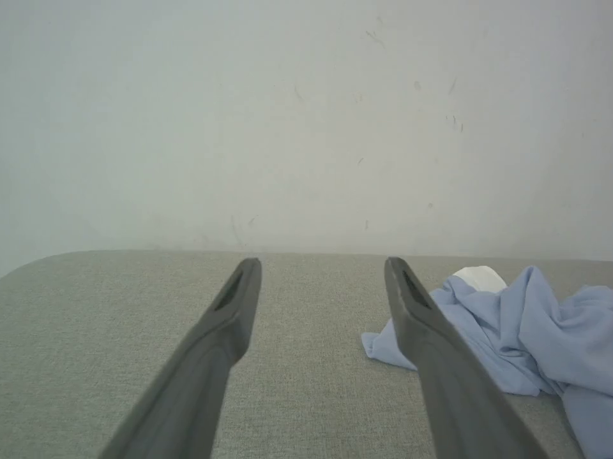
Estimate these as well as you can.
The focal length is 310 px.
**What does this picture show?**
Two dark gripper fingers reach over a grey-brown textured surface, with a crumpled light blue cloth and a partly hidden white object on the right and a scuffed pale wall behind.

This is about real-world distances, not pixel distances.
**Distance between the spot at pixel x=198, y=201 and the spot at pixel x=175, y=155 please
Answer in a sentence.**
Measured point to point, the spot at pixel x=198, y=201 and the spot at pixel x=175, y=155 are 91 millimetres apart.

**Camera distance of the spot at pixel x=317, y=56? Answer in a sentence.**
From the viewpoint of this photo, the spot at pixel x=317, y=56 is 507 millimetres away.

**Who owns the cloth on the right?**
I can't tell who owns it from the photo.

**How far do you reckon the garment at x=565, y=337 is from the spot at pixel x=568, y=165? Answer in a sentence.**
The estimated distance from the spot at pixel x=568, y=165 to the garment at x=565, y=337 is 553 millimetres.

